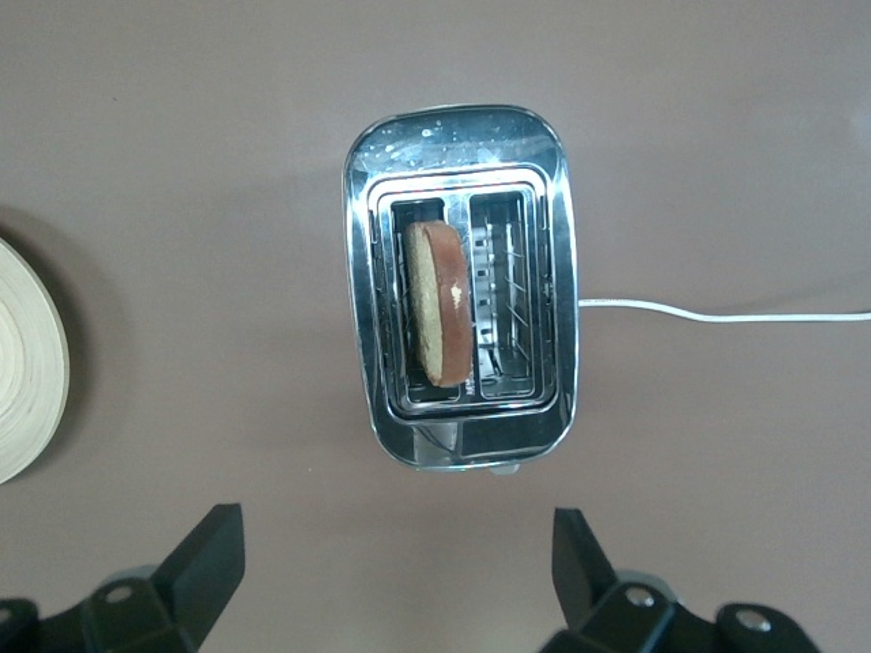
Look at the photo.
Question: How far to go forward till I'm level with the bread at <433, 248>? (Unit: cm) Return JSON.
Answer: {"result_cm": 15.5}

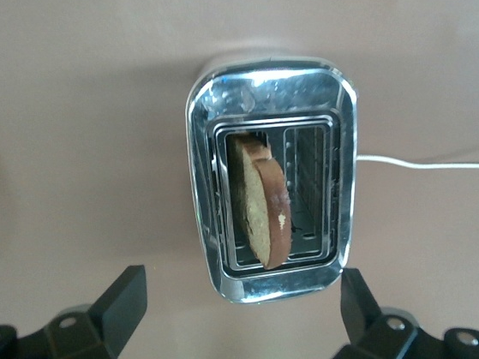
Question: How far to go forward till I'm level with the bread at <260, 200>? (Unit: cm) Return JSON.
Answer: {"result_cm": 10.8}

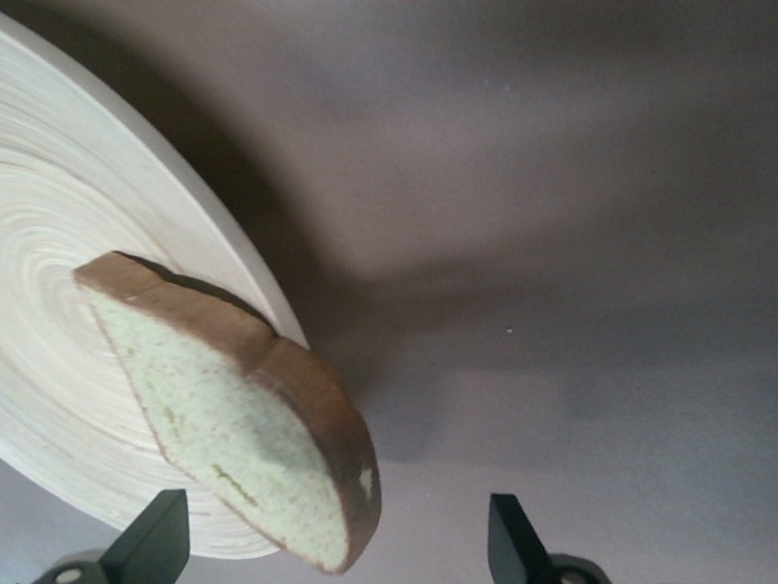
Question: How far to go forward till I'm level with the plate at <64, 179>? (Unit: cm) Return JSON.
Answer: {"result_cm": 5.3}

